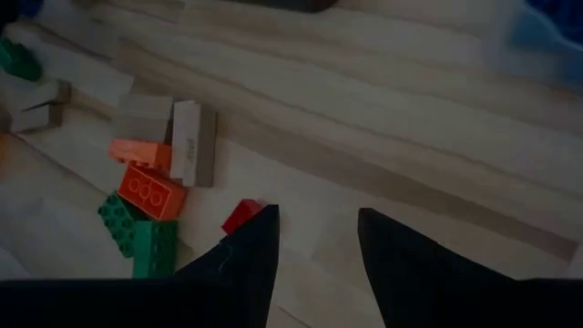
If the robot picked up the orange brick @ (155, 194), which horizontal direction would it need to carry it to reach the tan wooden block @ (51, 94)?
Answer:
left
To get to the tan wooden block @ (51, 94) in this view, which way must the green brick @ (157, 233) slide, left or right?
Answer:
left
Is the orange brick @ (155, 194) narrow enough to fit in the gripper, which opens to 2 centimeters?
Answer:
no
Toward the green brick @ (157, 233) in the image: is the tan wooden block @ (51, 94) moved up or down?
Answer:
down
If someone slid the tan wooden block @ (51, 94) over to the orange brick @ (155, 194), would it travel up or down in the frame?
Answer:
down
